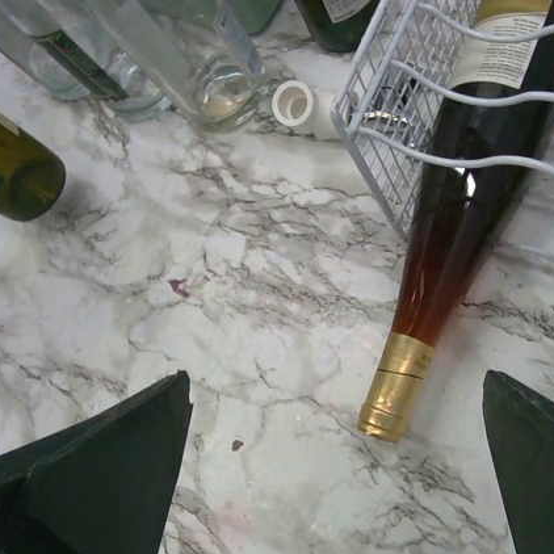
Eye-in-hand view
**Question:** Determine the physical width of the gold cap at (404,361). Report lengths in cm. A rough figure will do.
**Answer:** 3 centimeters

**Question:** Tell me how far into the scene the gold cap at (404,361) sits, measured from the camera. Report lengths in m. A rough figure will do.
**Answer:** 0.30 meters

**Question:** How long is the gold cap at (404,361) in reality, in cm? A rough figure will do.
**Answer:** 6 centimeters

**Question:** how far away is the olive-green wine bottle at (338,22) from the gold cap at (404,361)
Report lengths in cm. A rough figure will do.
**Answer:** 30 centimeters

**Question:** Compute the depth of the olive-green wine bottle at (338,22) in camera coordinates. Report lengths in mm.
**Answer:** 420 millimeters

